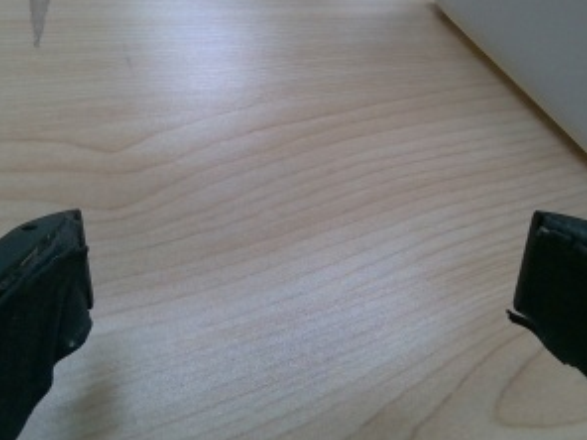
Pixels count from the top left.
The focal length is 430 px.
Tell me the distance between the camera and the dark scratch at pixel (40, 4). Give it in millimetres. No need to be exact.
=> Approx. 185 mm.
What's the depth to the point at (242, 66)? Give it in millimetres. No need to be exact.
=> Approx. 188 mm.
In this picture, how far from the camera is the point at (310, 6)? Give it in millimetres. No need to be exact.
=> Approx. 231 mm.
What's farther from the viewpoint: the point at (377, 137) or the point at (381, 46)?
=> The point at (381, 46).
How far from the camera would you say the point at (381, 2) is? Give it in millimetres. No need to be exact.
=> Approx. 250 mm.
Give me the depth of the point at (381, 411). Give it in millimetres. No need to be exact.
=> Approx. 114 mm.
